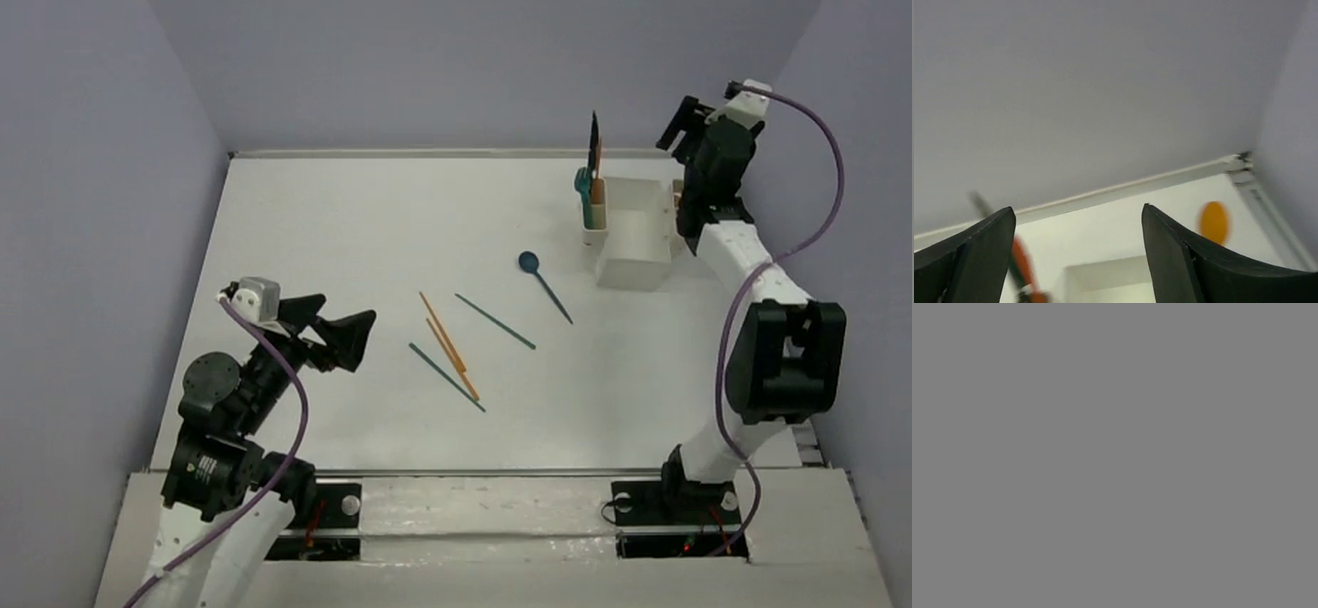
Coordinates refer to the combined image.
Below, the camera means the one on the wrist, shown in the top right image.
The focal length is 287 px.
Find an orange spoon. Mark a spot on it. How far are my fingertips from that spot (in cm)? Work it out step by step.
Where the fingertips would meet: pixel (1078, 212), depth ~ 14.9 cm
Orange spoon: pixel (1215, 222), depth ~ 44.3 cm
Ahead = object depth - fingertip depth = 44.3 - 14.9 = 29.4 cm
Right of the fingertips ~ 20.3 cm
Down from the fingertips ~ 5.4 cm
Total distance = sqrt(ahead**2 + right**2 + down**2) = sqrt(29.4**2 + 20.3**2 + 5.4**2) = 36.1 cm
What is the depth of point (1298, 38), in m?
0.352
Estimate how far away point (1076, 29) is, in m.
0.313
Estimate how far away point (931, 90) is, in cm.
34.7
